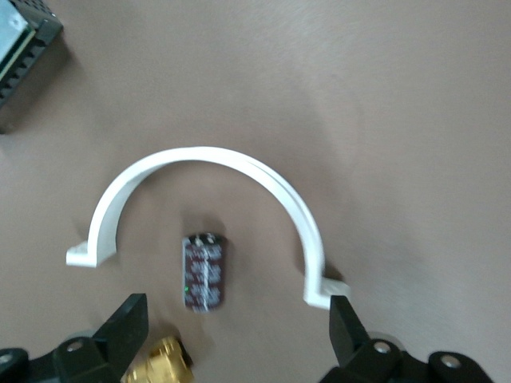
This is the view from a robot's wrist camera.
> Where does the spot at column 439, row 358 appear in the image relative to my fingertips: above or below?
Below
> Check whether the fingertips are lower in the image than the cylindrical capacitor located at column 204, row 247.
Yes
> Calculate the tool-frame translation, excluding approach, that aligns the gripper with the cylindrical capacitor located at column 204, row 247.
Left by 2.4cm; up by 2.5cm
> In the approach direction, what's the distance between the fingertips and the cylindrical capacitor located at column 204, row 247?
3.7cm
